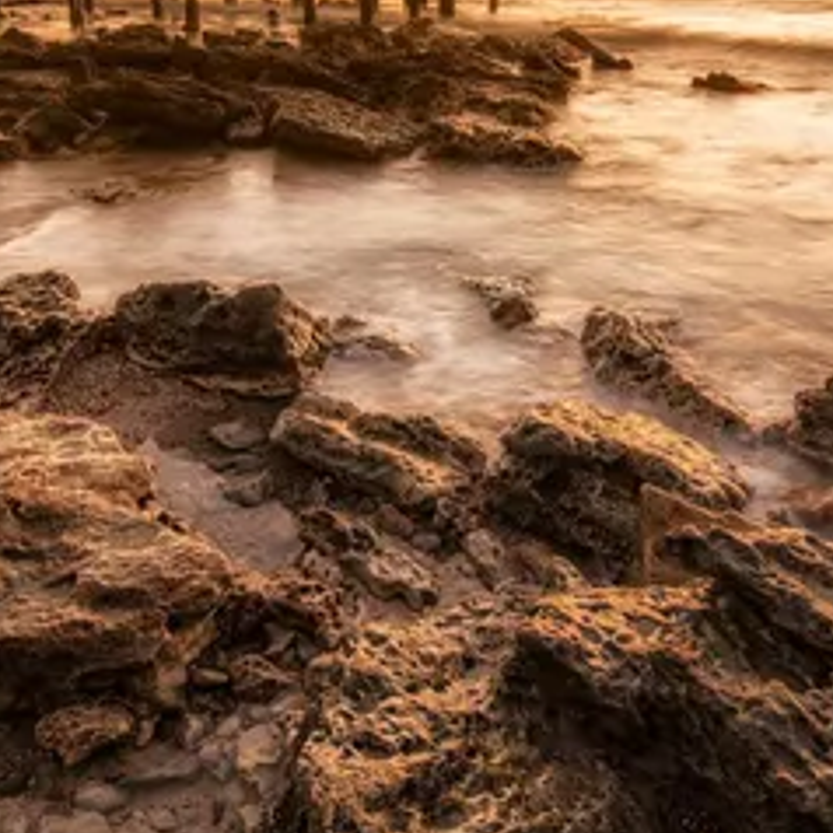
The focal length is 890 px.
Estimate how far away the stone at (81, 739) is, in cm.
260.4
